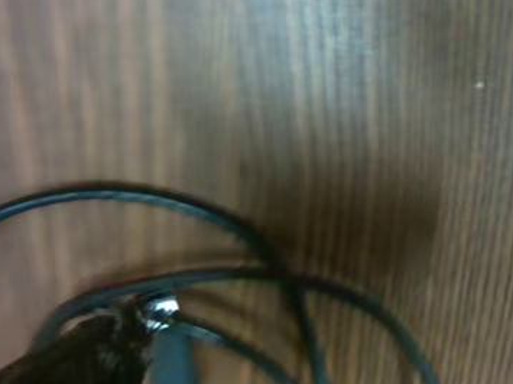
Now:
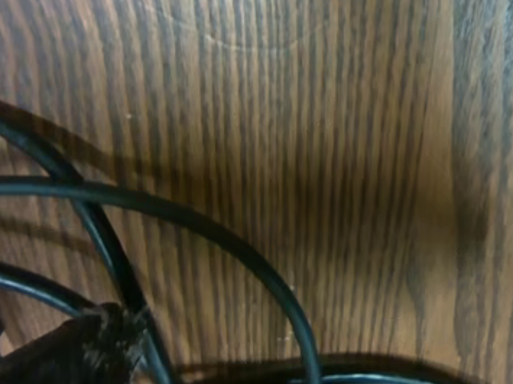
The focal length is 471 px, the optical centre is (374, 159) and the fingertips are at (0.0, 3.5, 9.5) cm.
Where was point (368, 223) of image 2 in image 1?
[487, 313]
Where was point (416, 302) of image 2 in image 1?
out of view
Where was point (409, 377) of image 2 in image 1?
out of view
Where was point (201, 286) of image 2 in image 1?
[350, 358]
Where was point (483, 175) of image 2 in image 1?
out of view
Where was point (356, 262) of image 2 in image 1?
[474, 345]
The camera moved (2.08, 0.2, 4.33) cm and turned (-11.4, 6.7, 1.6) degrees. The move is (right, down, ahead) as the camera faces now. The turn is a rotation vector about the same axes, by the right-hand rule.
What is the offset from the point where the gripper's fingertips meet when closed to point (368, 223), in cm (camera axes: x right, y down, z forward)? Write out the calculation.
Match in image 1: (487, 313)
Lens distortion: small
Corrected for the turn = (487, 313) rotated by (11.4, -6.7, -1.6) degrees = (429, 210)
Shift in x = 429 - 368 = 61 px
Pixels from centre = 429 - 374 = 55 px
Depth = (focal length * move right - pixels from centre * move ahead) / shift = (471 * 2.08 - 55 * 4.33) / 61 = (979.68 - 238.15) / 61 = 741.53 / 61 = 12.2 cm
Right of the camera = (x - centre x) * depth / focal length = (368 - 374) * 12.2 / 471 = -0.2 cm
Down from the camera = (y - centre y) * depth / focal length = (223 - 159) * 12.2 / 471 = 1.7 cm
From the fingertips = (right, down, depth) - fingertips = (-0.2, 1.7, 12.2) - (0.0, 3.5, 9.5) = (-0.2, -1.8, 2.7) cm
Between the fingers? no
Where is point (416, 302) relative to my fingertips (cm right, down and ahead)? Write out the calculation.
Match in image 1: out of view, so can't triangulate
Depth by eye: about 13.4 cm
Right of the camera = (x - centre x) * depth / focal length = (416 - 374) * 13.4 / 471 = 1.2 cm
Down from the camera = (y - centre y) * depth / focal length = (302 - 159) * 13.4 / 471 = 4.1 cm
From the fingertips = (right, down, depth) - fingertips = (1.2, 4.1, 13.4) - (0.0, 3.5, 9.5) = (1.2, 0.6, 3.9) cm
Between the fingers? no
